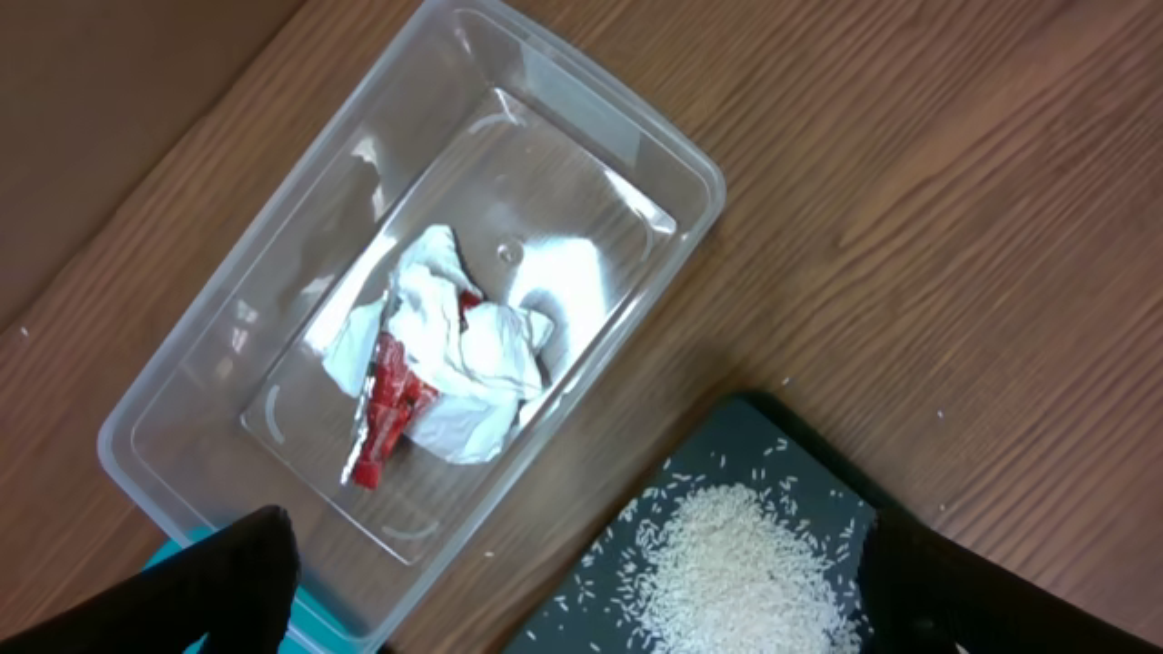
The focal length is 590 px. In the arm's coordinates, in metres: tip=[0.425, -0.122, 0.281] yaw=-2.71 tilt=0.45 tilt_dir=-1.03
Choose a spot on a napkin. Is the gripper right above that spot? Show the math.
Napkin: at (457, 346)
Where the gripper would land: (601, 388)
Error right in the image ≈ -0.087 m
Error up in the image ≈ 0.027 m
Image right, in the arm's axes = (cos(yaw), sin(yaw)) = (cos(-2.71), sin(-2.71)) = (-0.908, -0.418)
Image up, in the arm's axes = (-sin(yaw), cos(yaw)) = (0.418, -0.908)
Move = error right * image right + error up * image up = -0.087 * (-0.908, -0.418) + 0.027 * (0.418, -0.908) = (0.090, 0.012) m
Goal = tip + move = (0.425, -0.122) + (0.090, 0.012) = (0.515, -0.110) m
Length of the move = sqrt(0.090^2 + 0.012^2) = 0.091 m
Lined up (within 0.02 m)? 0.091 >= 0.02, so no
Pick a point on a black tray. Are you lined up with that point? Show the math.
Black tray: at (773, 445)
Where the gripper would land: (601, 388)
Error right in the image ≈ 0.108 m
Error up in the image ≈ -0.035 m
Image right, in the arm's axes = (cos(yaw), sin(yaw)) = (cos(-2.71), sin(-2.71)) = (-0.908, -0.418)
Image up, in the arm's axes = (-sin(yaw), cos(yaw)) = (0.418, -0.908)
Move = error right * image right + error up * image up = 0.108 * (-0.908, -0.418) + (-0.035) * (0.418, -0.908) = (-0.113, -0.013) m
Goal = tip + move = (0.425, -0.122) + (-0.113, -0.013) = (0.312, -0.135) m
Length of the move = sqrt((-0.113)^2 + (-0.013)^2) = 0.114 m
Lined up (within 0.02 m)? 0.114 >= 0.02, so no
